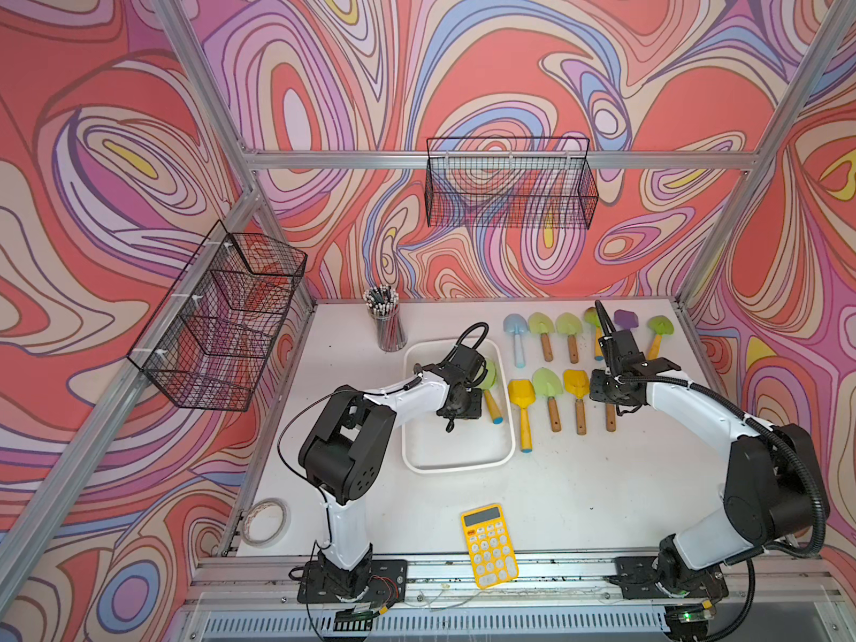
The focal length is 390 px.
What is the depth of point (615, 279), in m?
1.222
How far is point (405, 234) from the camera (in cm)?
108.9
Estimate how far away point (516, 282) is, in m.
1.223
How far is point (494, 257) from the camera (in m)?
1.152
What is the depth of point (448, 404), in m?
0.718
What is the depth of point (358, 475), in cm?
49.2
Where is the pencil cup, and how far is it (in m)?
(382, 302), 0.975 m
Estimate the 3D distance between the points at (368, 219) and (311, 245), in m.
0.192
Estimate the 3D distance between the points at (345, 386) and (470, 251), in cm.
68.9
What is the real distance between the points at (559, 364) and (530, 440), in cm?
24.9
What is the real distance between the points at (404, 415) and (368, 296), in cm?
49.3
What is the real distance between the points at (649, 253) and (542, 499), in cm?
75.8
